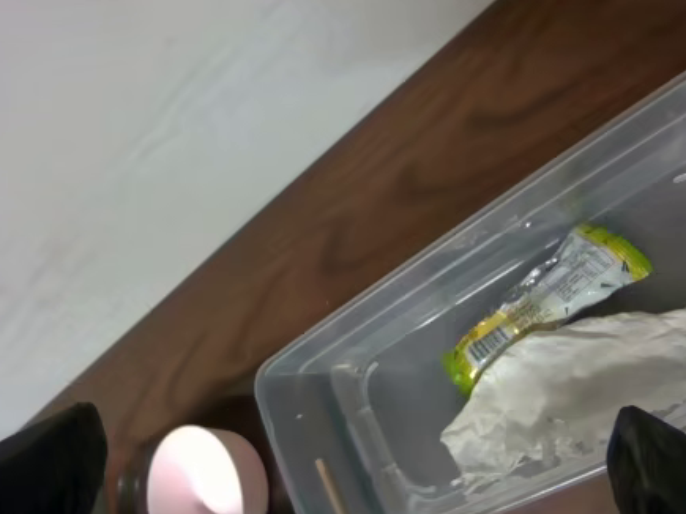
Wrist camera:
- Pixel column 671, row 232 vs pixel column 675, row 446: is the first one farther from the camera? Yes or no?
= yes
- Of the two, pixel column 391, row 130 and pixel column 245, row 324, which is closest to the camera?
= pixel column 391, row 130
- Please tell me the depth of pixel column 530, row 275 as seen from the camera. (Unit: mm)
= 325
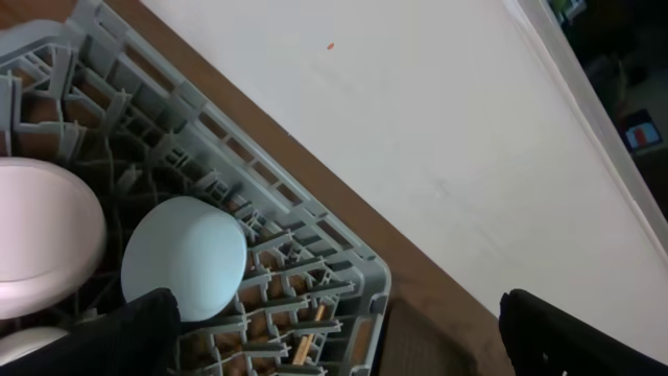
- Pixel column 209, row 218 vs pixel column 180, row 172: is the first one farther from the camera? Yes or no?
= no
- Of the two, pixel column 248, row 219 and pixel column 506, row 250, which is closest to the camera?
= pixel column 248, row 219
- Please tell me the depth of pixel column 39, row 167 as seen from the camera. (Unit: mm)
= 247
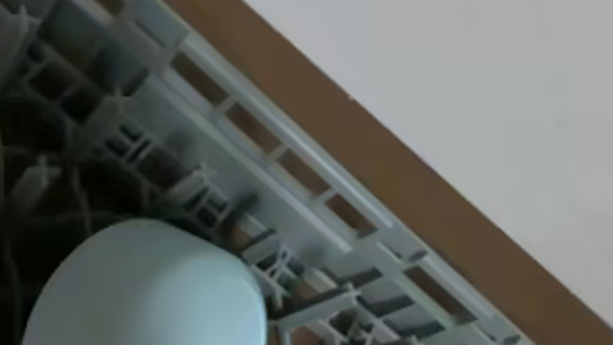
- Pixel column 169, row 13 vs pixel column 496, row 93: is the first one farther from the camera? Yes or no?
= no
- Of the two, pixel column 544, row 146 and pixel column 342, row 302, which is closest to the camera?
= pixel column 342, row 302
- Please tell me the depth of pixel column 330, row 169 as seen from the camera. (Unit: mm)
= 406
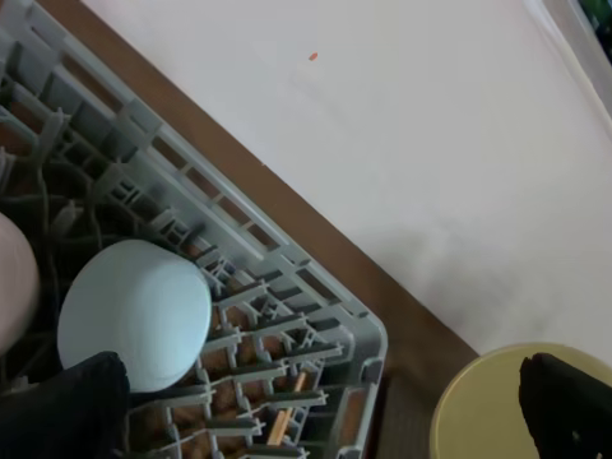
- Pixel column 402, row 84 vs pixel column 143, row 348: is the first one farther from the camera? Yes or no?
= yes
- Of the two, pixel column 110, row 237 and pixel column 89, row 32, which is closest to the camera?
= pixel column 110, row 237
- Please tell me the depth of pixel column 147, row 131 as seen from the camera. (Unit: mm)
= 375
